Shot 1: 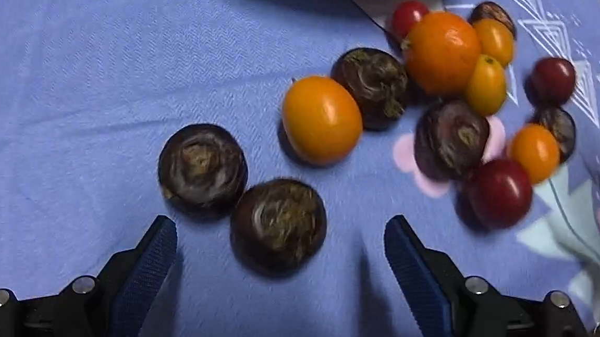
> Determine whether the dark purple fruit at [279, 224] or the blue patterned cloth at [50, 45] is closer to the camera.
The dark purple fruit.
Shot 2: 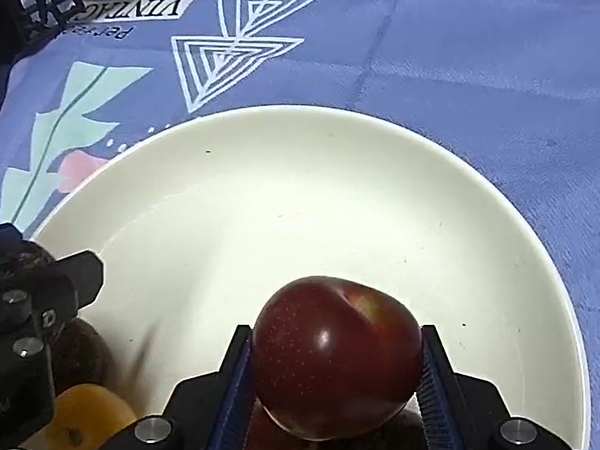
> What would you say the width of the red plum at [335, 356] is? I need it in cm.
About 3.7 cm.
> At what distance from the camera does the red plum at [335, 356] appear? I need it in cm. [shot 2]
The depth is 9.5 cm.
